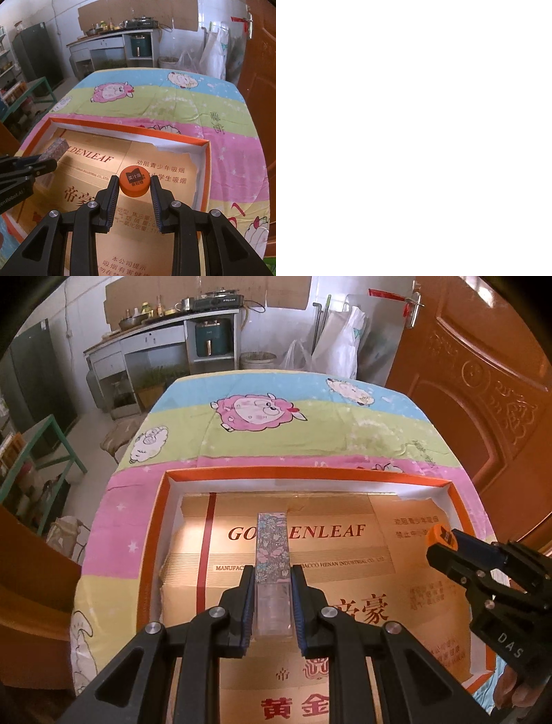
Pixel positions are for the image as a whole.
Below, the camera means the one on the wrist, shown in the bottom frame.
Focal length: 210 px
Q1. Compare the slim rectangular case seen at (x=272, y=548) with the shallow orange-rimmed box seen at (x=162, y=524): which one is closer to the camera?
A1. The slim rectangular case

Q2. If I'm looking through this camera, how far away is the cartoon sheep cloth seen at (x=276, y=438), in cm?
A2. 23.4 cm

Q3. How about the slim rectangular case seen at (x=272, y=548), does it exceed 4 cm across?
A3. No

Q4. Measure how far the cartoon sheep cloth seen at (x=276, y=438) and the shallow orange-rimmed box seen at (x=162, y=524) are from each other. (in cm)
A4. 15.7 cm

